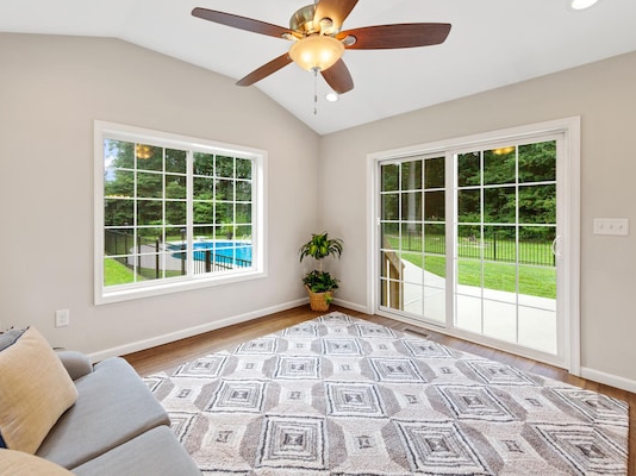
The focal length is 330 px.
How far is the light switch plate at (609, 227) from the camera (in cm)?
246.5
